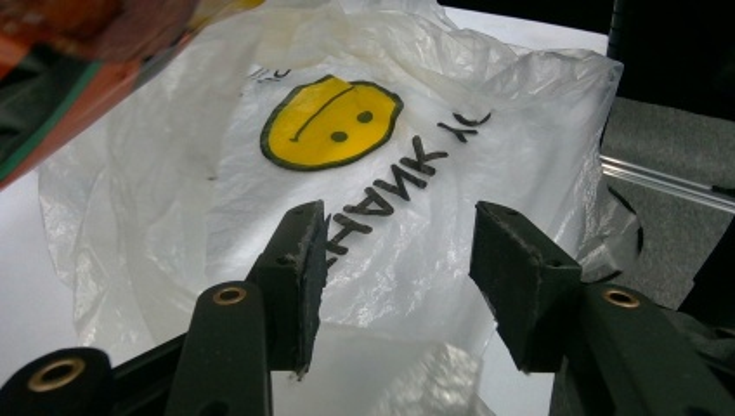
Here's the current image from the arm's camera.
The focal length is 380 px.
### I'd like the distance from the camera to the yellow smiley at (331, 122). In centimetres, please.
About 28.2cm from the camera.

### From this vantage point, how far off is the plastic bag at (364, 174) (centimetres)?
That's 24.6cm.

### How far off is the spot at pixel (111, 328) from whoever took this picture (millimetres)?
Around 179mm.

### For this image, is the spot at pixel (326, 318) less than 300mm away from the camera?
yes

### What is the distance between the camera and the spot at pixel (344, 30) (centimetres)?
36.3cm or so.

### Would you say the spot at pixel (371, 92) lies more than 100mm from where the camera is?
yes

